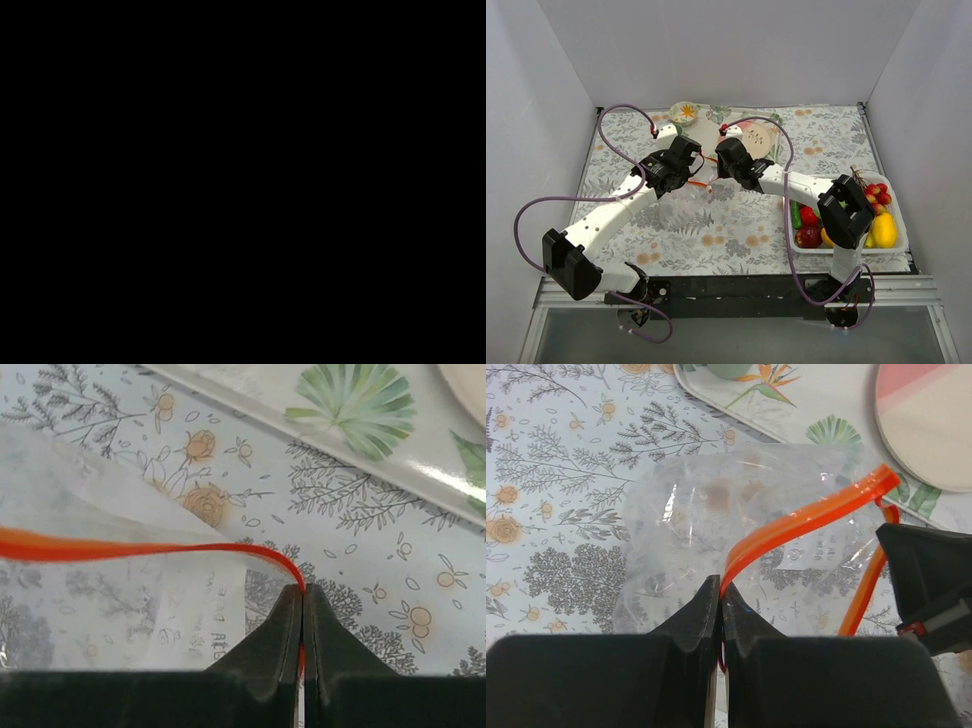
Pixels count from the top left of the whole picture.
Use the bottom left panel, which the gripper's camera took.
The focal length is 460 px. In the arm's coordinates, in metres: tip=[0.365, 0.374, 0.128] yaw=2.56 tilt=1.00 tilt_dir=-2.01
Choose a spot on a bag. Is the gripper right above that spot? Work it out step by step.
Bag: at (42, 475)
Spot straight below the gripper: (349, 593)
Gap right in the picture ≈ -0.204 m
Gap up in the picture ≈ 0.077 m
Picture right, in the arm's axes = (cos(yaw), sin(yaw)) = (cos(2.56), sin(2.56)) = (-0.836, 0.549)
Picture up, in the arm's axes = (-sin(yaw), cos(yaw)) = (-0.549, -0.836)
Move = gap right × picture right + gap up × picture up = -0.204 × (-0.836, 0.549) + 0.077 × (-0.549, -0.836) = (0.128, -0.176) m
Target = tip + move = (0.365, 0.374) + (0.128, -0.176) = (0.493, 0.198) m
Length of the move = √(0.128² + (-0.176)²) = 0.218 m
Lined up (within 0.02 m)? 0.218 ≥ 0.02, so no
